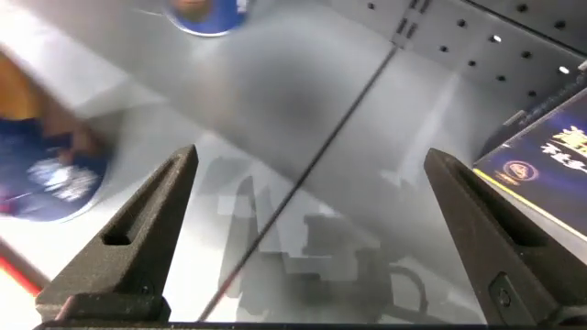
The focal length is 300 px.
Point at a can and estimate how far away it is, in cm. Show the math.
Location: (204, 17)
Endpoints: (170, 18), (244, 18)
Size in pixels = 244 − 170 = 74 px
Actual size ≈ 6.0 cm
Depth = focal length × actual size ÷ size in pixels = 300 × 6.0 ÷ 74 = 24.3 cm
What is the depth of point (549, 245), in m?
0.075
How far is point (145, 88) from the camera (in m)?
0.230
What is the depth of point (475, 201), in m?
0.089
